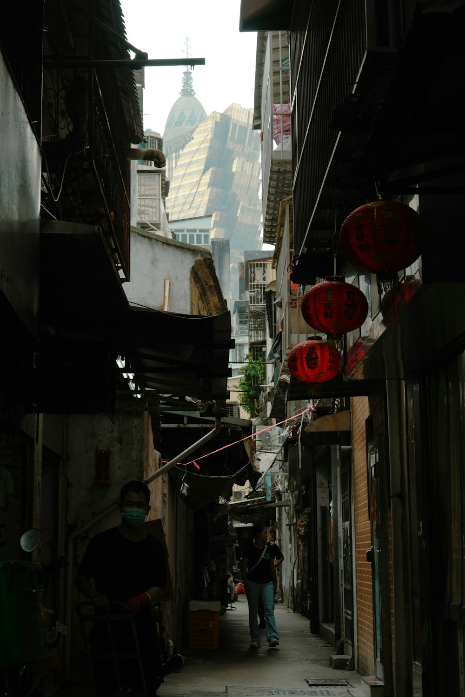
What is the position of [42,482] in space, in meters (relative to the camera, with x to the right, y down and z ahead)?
(-2.50, 1.76, 10.66)

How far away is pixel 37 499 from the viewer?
26.7 ft

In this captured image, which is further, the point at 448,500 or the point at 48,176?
the point at 48,176

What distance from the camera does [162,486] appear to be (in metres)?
13.0

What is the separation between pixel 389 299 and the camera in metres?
6.46

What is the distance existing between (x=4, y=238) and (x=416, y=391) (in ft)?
13.5

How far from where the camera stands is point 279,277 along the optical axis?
2252cm

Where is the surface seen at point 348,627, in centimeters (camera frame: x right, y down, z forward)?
(180, 436, 1265)

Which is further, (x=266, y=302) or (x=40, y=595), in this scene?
(x=266, y=302)

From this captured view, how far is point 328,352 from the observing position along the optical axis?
8.51 metres

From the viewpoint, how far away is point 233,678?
10.6 m

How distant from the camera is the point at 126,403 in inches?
444

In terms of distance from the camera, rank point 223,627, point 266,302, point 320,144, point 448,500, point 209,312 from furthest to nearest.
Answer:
1. point 266,302
2. point 209,312
3. point 223,627
4. point 320,144
5. point 448,500

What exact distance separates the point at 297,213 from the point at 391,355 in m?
3.58

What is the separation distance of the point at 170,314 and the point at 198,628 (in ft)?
26.2

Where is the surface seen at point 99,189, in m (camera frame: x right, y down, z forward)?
(-1.49, -1.78, 9.05)

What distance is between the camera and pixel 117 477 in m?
11.1

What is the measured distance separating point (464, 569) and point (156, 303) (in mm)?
16289

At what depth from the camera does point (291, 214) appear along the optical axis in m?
17.8

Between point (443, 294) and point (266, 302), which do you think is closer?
point (443, 294)

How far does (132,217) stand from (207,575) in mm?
15480

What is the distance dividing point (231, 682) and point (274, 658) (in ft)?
9.03

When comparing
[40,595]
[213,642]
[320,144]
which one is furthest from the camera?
[213,642]
